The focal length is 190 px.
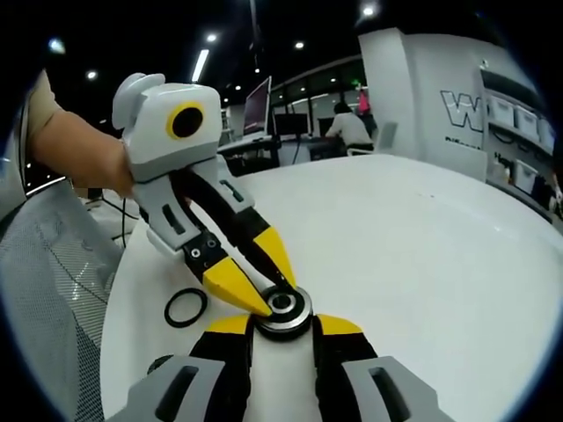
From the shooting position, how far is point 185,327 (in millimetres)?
118

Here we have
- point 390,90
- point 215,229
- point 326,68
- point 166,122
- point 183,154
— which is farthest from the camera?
point 326,68

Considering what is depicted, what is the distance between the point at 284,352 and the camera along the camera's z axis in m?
0.102

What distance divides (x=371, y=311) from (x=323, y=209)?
19.5 cm

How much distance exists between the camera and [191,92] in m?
0.084

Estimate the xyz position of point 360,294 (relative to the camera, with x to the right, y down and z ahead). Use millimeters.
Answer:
(64, 60, 138)

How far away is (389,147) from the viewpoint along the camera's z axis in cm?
158.5

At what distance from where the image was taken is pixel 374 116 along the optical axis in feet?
5.878

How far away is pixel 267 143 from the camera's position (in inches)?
24.97

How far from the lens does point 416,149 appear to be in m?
1.534

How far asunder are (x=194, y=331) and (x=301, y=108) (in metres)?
4.491

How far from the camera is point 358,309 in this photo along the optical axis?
0.126m

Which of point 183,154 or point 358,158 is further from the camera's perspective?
point 358,158

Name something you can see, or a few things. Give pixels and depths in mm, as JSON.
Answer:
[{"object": "wheel", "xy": [283, 307], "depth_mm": 115}]

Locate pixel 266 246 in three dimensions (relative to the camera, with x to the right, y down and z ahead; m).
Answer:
(-0.012, 0.016, 0.126)

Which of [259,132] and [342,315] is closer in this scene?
[342,315]

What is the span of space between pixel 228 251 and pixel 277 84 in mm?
4559

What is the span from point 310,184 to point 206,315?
0.362 meters
